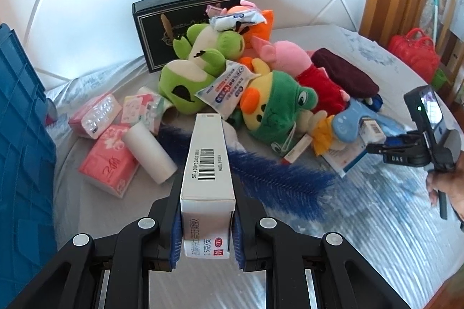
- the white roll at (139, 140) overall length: 10 centimeters
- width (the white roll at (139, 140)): 5 centimeters
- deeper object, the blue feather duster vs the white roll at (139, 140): the white roll
